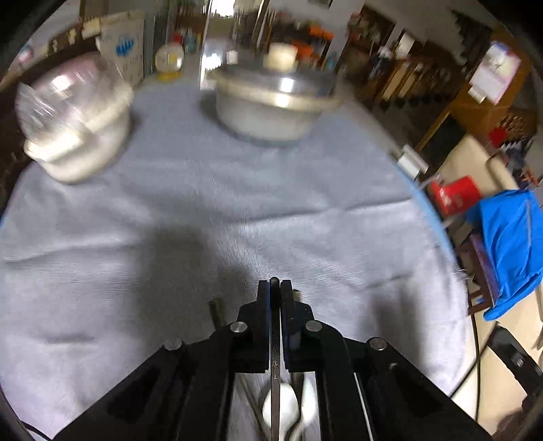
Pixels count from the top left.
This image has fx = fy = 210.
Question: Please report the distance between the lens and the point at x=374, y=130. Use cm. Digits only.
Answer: 197

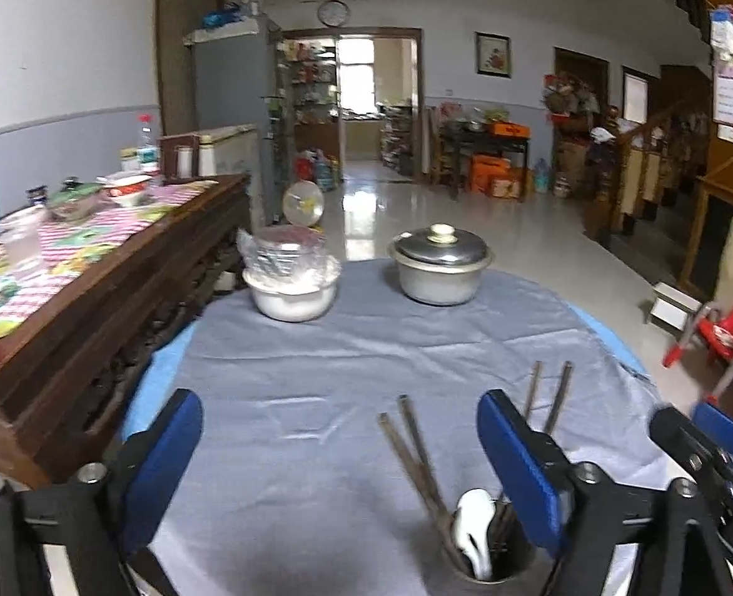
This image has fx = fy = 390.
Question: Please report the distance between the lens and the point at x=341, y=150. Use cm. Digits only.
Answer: 465

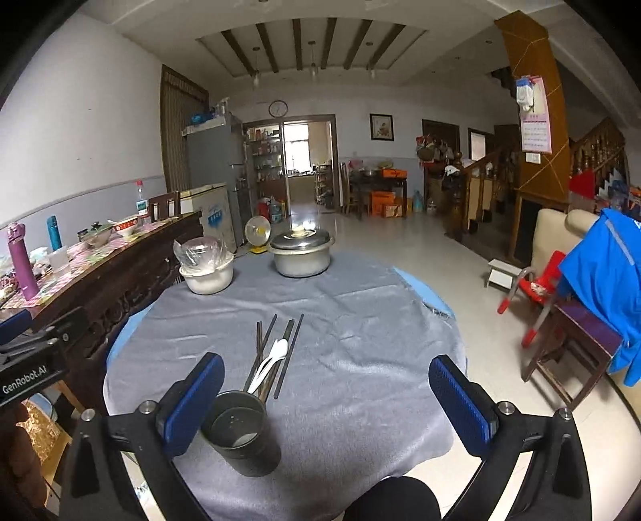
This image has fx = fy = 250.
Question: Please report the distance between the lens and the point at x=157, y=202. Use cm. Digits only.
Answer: 138

